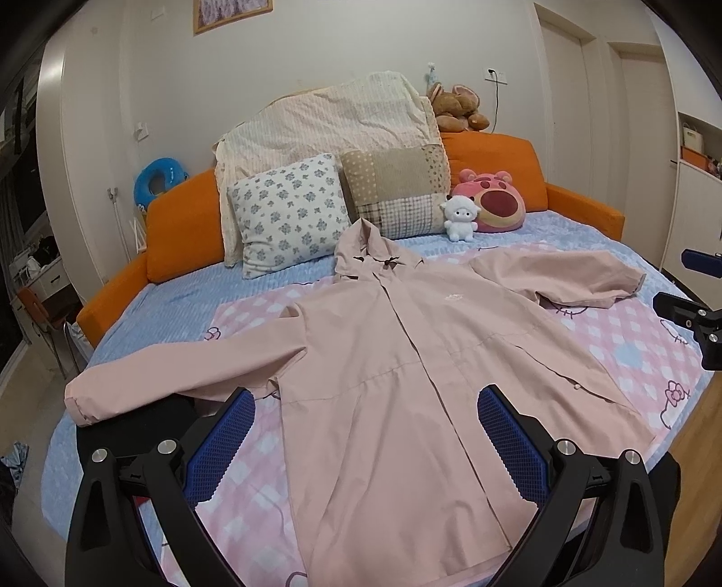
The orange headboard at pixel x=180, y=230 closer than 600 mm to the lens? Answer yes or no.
No.
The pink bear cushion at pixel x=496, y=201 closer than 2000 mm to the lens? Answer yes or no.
Yes.
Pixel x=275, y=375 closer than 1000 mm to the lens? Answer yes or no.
Yes.
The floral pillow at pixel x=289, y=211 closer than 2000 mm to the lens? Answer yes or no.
Yes.
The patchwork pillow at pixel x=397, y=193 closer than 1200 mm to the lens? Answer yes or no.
Yes.
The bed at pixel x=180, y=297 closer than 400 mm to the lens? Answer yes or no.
No.
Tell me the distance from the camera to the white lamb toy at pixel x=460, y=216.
903 mm.
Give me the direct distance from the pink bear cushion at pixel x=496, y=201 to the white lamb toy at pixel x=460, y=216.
185 mm.
